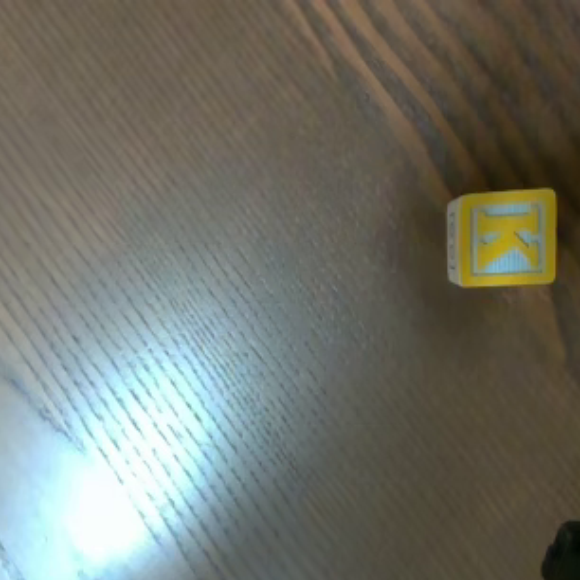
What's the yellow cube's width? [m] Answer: 0.032
